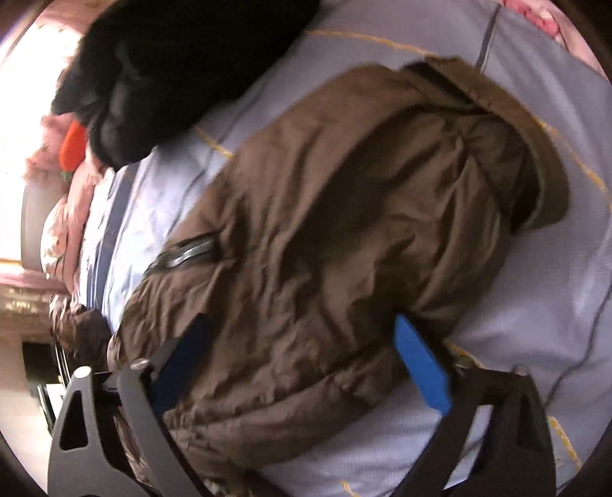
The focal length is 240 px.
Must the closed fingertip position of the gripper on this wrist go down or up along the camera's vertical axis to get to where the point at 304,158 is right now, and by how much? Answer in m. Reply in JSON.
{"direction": "up", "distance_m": 0.077}

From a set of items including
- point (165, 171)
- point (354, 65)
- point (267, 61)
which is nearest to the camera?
point (354, 65)

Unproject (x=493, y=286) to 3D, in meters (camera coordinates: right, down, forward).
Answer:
(0.096, 0.019, 0.091)

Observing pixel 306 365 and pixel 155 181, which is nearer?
pixel 306 365

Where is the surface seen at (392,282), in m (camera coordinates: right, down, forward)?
(0.035, 0.013, 0.087)

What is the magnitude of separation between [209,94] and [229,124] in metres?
0.060

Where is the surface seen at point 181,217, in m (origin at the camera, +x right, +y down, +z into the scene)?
(-0.126, -0.034, 0.216)

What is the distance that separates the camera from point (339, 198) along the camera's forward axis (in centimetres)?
9.4

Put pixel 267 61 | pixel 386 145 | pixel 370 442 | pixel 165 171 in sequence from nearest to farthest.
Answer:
1. pixel 386 145
2. pixel 370 442
3. pixel 267 61
4. pixel 165 171

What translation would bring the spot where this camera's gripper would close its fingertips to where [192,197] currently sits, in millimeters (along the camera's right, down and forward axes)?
(-110, -89, 79)

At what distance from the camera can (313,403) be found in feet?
0.288

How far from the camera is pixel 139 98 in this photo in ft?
0.542

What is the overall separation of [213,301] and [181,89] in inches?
8.93

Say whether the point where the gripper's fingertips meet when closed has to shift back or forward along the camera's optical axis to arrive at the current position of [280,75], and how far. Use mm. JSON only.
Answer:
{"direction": "forward", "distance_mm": 44}

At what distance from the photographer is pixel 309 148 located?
0.320 ft

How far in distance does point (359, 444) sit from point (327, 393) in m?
0.077

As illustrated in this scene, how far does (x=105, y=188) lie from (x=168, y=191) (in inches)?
17.98

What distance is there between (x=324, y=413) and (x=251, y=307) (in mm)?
62

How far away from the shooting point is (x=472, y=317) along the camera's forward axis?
9.5 centimetres

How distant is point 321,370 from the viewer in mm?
90

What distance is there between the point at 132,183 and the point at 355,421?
445 millimetres

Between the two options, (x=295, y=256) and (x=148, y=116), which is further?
(x=148, y=116)

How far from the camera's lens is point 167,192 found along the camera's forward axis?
0.239 meters

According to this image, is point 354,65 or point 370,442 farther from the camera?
point 354,65

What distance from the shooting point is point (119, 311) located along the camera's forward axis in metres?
0.308

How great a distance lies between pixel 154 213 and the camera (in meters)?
0.253

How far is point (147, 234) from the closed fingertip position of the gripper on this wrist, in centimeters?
25.1
